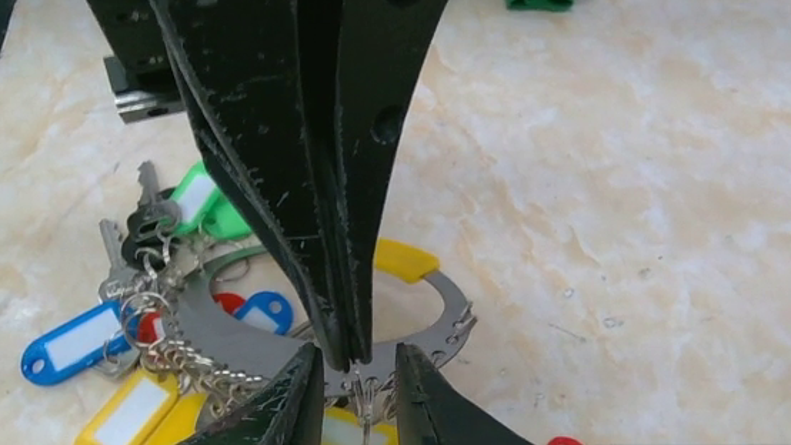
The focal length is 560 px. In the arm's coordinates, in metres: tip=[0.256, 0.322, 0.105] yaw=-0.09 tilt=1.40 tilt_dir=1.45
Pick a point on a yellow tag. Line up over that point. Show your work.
Yellow tag: at (340, 440)
Where the gripper would land: (347, 399)
Error right in the picture ≈ 0.004 m
Error up in the picture ≈ 0.000 m
Picture right, in the arm's axes = (cos(yaw), sin(yaw)) = (cos(-0.09), sin(-0.09)) = (0.996, -0.090)
Picture up, in the arm's axes = (-sin(yaw), cos(yaw)) = (0.090, 0.996)
Move = error right × picture right + error up × picture up = 0.004 × (0.996, -0.090) + 0.000 × (0.090, 0.996) = (0.004, 0.000) m
New position = tip + move = (0.256, 0.322) + (0.004, 0.000) = (0.260, 0.322) m
Distance to move = √(0.004² + 0.000²) = 0.004 m
Lined up already (within 0.02 m)? 0.004 < 0.02, so yes
